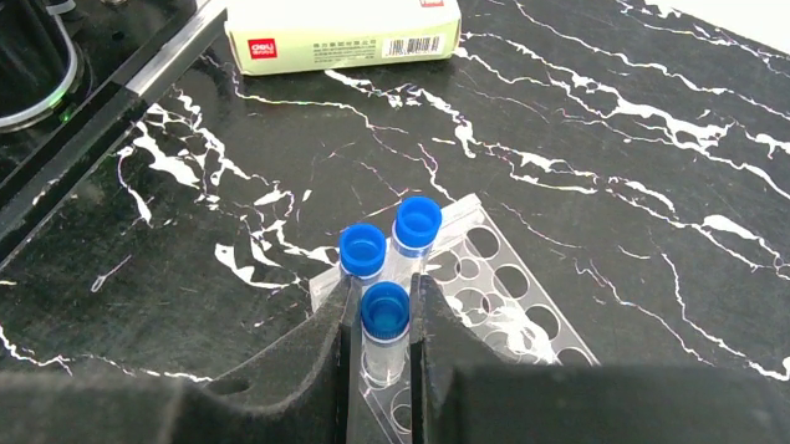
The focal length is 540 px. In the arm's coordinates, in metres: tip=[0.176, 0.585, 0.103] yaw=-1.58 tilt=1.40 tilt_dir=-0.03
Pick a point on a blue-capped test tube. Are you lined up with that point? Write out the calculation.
Blue-capped test tube: pixel (419, 218)
Spot straight below the gripper: (386, 287)
Gap right in the image ≈ 0.007 m
Gap up in the image ≈ 0.016 m
Image right, in the arm's axes = (cos(yaw), sin(yaw)) = (cos(-1.58), sin(-1.58)) = (-0.009, -1.000)
Image up, in the arm's axes = (-sin(yaw), cos(yaw)) = (1.000, -0.009)
Move = gap right × image right + gap up × image up = 0.007 × (-0.009, -1.000) + 0.016 × (1.000, -0.009) = (0.016, -0.007) m
New position = tip + move = (0.176, 0.585) + (0.016, -0.007) = (0.192, 0.578) m
Length of the move = √(0.016² + (-0.007)²) = 0.017 m
Lined up (within 0.02 m)? 0.017 < 0.02, so yes
